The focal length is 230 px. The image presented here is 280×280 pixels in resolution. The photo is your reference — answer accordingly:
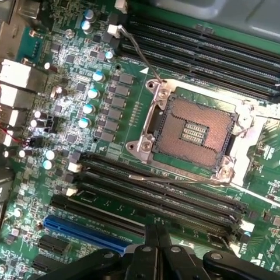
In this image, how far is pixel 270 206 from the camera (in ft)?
0.647

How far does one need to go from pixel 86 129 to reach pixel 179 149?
0.084 m

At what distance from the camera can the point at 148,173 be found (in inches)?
7.93

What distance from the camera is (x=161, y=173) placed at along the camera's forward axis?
7.94 inches

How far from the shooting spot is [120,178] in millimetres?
200

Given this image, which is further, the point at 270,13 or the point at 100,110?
the point at 100,110

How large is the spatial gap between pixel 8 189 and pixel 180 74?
7.35 inches

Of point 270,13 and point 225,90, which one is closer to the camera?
point 270,13

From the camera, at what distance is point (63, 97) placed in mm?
205

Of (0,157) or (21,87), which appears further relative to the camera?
(0,157)

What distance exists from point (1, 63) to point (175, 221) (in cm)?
19.2

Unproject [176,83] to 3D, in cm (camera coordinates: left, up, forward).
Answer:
(-3.1, 4.8, 19.5)

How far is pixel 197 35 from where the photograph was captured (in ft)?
0.628

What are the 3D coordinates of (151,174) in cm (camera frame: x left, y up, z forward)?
(-1.0, -3.1, 20.2)

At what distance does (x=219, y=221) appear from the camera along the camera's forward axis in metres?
0.196

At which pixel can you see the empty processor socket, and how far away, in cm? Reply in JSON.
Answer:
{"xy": [192, 131], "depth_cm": 19.8}

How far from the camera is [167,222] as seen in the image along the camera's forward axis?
0.631ft

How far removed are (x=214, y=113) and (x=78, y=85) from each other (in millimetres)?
120
